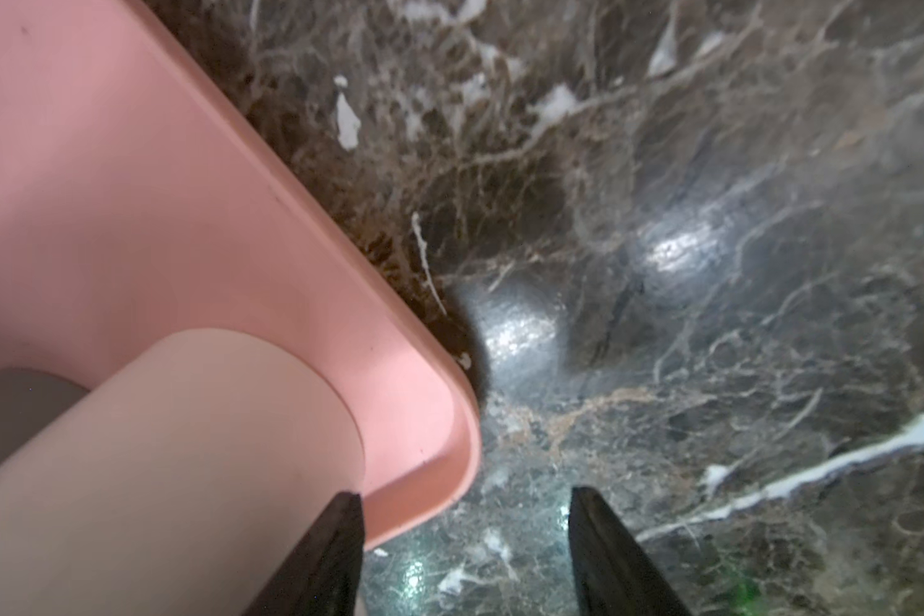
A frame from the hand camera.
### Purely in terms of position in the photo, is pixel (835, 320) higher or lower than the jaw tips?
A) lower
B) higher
B

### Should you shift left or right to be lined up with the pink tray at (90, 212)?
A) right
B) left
B

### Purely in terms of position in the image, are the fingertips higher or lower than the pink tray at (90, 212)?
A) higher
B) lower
B

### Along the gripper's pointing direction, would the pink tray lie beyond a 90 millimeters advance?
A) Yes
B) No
B

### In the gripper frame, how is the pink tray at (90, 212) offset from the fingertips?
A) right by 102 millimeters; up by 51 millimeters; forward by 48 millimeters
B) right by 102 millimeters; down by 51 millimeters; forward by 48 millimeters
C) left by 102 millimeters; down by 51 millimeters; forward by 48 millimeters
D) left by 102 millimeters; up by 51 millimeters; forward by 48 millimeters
D

